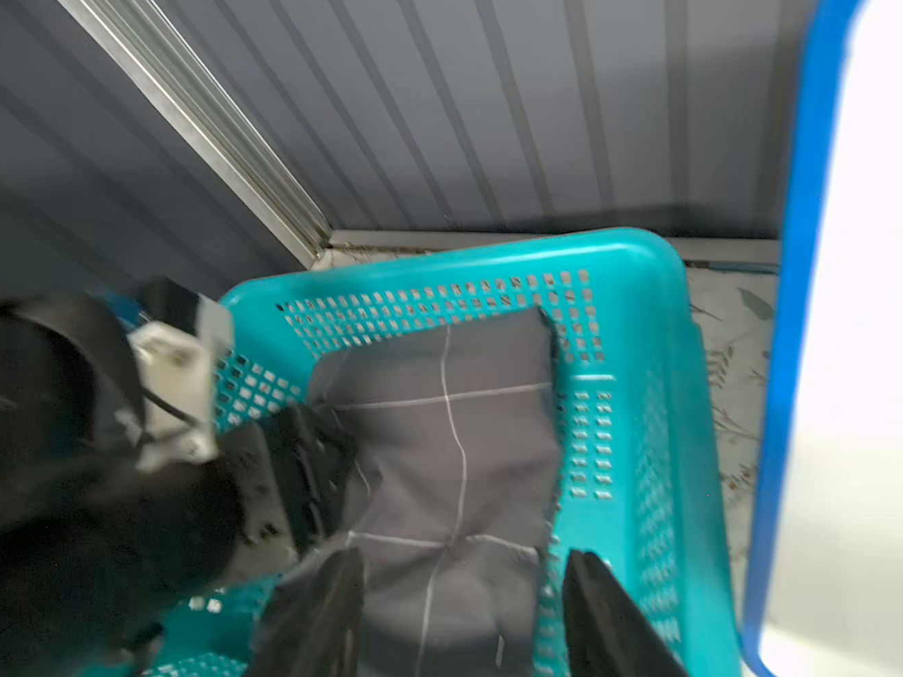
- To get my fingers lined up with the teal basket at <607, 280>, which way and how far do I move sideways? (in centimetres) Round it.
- 8cm right.
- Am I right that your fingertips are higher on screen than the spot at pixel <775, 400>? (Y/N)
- N.
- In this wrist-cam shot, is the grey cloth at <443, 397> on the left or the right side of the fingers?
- Left.
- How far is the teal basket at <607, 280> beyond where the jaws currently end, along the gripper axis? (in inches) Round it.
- 7in.
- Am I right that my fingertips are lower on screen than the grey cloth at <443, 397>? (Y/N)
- Y.
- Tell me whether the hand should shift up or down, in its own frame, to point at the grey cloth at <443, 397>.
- Down.
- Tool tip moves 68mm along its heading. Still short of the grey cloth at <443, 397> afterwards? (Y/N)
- Y.
